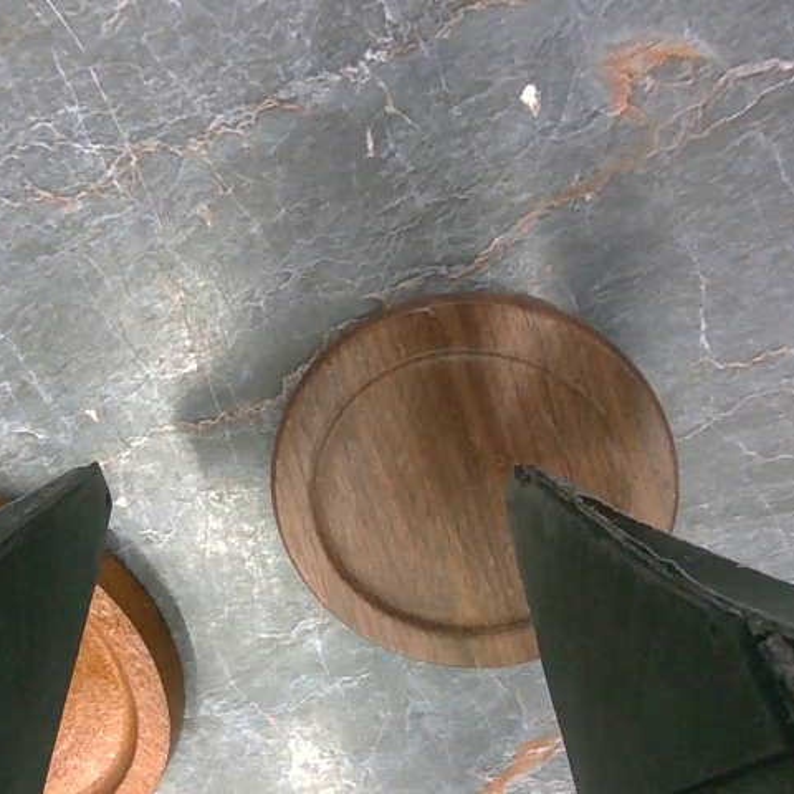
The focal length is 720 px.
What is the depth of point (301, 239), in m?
0.158
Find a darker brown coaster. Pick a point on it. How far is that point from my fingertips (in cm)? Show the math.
Where the fingertips would meet: pixel (304, 480), depth ≈ 15.0 cm
Darker brown coaster: pixel (475, 472), depth ≈ 15.6 cm
Forward = object depth − fingertip depth = 15.6 − 15.0 = 0.6 cm
Right of the fingertips ≈ 3.7 cm
Down from the fingertips ≈ -0.1 cm
Total distance = √(forward² + right² + down²) = √(0.6² + 3.7² + (-0.1)²) = 3.7 cm
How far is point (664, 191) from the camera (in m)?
0.143
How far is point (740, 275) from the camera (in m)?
0.145
